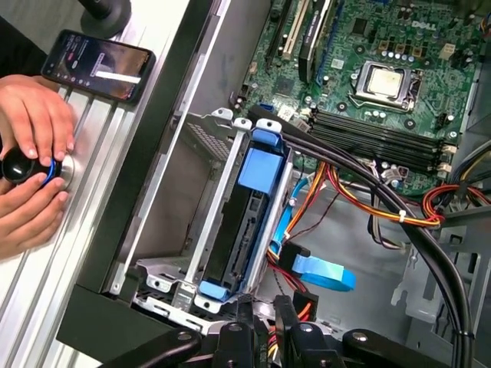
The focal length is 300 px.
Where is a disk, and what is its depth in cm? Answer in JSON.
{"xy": [255, 164], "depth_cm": 20.1}
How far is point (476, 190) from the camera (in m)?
0.269
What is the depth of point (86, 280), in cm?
18.8
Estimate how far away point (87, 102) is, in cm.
42.4
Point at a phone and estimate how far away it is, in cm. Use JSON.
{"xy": [96, 62], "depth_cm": 41.9}
